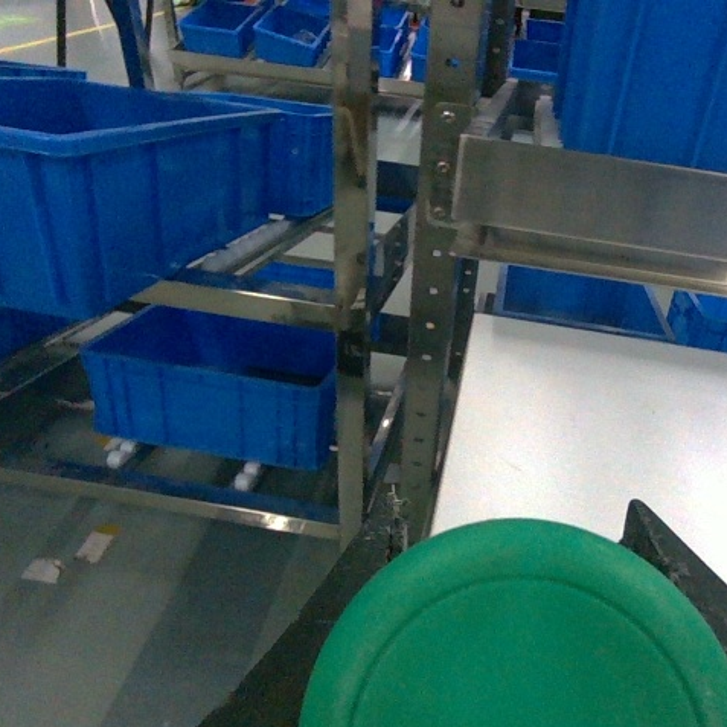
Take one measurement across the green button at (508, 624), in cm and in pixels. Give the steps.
Real size: about 4.2 cm
Edges: (334, 624), (707, 624)
Size in the image = 707 - 334 = 373 px
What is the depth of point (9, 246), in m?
0.555
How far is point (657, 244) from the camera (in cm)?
51.5
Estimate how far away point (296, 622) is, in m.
0.067
